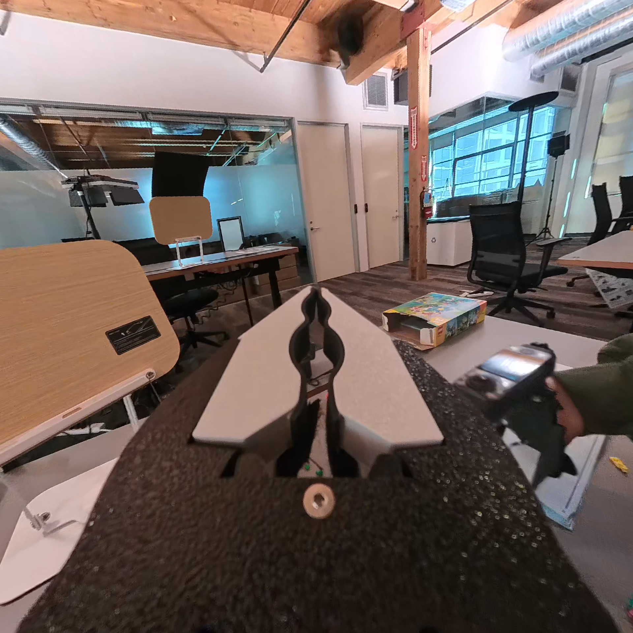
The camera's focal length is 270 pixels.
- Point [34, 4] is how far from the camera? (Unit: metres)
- Looks like 2.339 m.
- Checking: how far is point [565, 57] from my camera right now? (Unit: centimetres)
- Roughly 381.1 cm from the viewpoint.
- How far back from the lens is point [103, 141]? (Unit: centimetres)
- I'd say 298.9 cm.
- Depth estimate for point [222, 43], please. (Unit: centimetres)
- 307.9 cm from the camera.
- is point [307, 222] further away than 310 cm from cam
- yes
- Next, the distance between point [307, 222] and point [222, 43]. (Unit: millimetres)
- I get 2251 mm.
